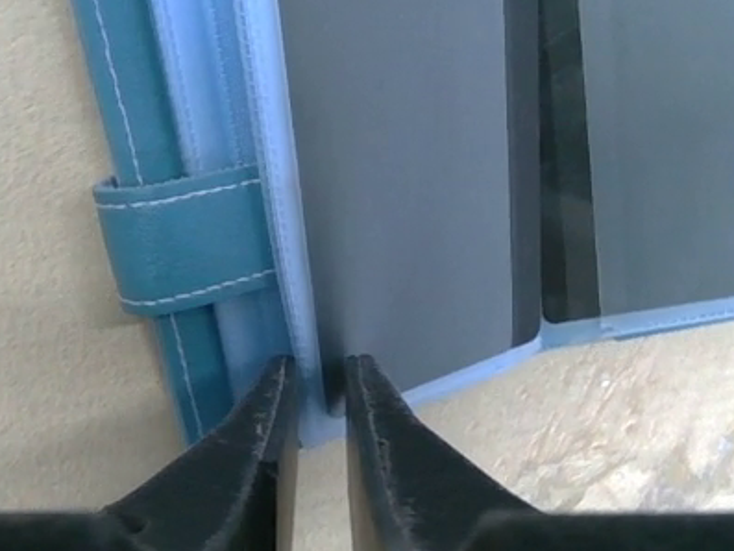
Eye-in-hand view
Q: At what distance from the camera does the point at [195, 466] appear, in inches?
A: 3.6
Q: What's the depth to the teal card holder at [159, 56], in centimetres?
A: 12.8
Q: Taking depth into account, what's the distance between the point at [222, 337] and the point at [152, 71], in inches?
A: 1.9
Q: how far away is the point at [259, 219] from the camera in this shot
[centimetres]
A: 13.8
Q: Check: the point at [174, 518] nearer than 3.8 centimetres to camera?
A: No
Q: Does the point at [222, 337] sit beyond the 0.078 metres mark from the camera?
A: Yes
